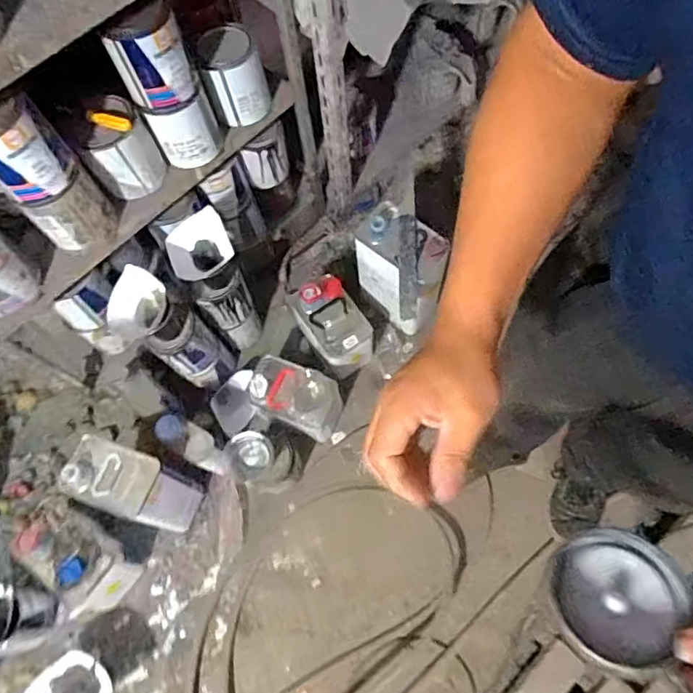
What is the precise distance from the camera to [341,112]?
1.15 m

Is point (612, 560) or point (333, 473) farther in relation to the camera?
point (333, 473)

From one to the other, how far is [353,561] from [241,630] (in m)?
0.26

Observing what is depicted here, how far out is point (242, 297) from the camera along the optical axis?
1207 millimetres

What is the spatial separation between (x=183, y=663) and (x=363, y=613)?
0.37 meters

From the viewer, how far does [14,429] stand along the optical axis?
4.511 ft

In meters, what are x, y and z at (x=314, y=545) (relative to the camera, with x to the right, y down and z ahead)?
(-0.068, 0.425, 1.228)

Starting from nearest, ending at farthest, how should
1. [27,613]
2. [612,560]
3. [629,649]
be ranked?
[629,649]
[612,560]
[27,613]

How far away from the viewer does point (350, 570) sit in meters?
1.21

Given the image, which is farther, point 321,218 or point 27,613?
point 321,218

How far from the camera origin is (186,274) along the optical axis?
1.06m

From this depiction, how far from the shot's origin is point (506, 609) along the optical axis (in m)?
1.16

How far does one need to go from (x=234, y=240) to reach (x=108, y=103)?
1.546 feet

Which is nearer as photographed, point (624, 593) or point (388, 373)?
point (624, 593)

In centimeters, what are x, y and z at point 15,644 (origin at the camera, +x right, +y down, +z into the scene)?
(-64.6, 58.0, 114.0)

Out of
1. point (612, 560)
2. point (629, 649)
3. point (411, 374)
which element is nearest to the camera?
point (411, 374)

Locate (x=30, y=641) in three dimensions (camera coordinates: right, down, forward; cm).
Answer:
(-62.5, 58.1, 115.3)

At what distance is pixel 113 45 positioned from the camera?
752mm

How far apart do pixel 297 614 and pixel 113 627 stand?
37.2 cm

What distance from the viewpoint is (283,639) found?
45.93 inches

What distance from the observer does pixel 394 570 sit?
1.21 meters

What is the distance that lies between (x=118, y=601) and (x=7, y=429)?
513 mm

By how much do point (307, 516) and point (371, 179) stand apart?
86.4 centimetres
